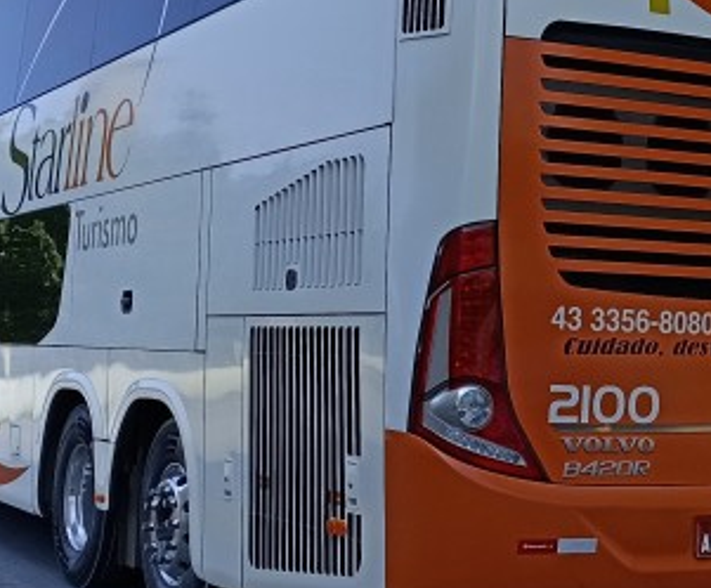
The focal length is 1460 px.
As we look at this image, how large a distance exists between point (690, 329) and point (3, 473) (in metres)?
6.28

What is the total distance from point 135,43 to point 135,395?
206cm

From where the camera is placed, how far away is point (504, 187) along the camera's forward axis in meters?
5.26

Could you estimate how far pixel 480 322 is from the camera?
5232 millimetres

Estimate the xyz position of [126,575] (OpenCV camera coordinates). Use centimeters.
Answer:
(-137, 168, 903)

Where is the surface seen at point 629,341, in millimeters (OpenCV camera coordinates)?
(1027, 177, 5444)

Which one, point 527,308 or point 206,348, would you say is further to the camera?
point 206,348

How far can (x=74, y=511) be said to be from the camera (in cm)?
914

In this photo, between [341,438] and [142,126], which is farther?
[142,126]

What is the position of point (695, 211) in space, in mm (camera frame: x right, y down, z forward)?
(1322, -319, 5596)

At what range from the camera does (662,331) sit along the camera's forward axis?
5.50 metres

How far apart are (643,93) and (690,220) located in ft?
1.74

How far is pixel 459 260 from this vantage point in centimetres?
526

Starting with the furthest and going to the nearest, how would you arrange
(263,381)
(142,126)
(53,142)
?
(53,142)
(142,126)
(263,381)

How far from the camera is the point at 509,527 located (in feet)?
17.1

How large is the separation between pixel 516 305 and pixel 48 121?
544 cm

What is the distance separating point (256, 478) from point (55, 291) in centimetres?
355

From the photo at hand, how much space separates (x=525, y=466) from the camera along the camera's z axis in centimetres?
525

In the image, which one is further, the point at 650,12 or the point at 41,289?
the point at 41,289

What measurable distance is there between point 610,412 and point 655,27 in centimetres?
148

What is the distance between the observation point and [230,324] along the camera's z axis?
6731mm

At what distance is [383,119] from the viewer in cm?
563

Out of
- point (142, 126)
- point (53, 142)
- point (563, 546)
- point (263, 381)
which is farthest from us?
point (53, 142)
